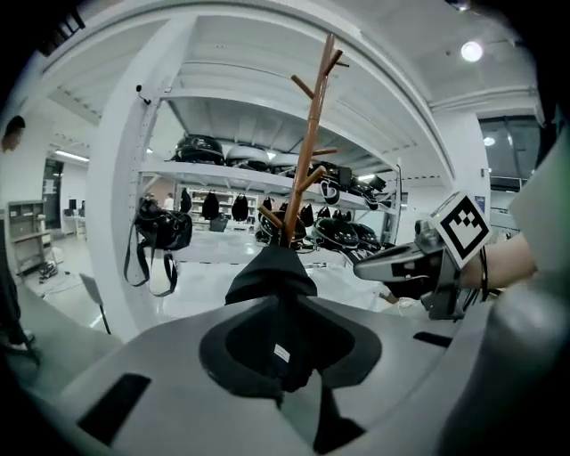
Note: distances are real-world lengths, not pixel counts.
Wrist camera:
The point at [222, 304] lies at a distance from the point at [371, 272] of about 96 cm.
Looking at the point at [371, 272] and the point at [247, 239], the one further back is the point at [247, 239].
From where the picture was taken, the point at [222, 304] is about 80 cm away.
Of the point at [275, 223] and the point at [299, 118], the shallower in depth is the point at [275, 223].
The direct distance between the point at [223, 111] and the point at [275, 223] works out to 86 cm.
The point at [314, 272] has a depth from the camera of 146 cm.
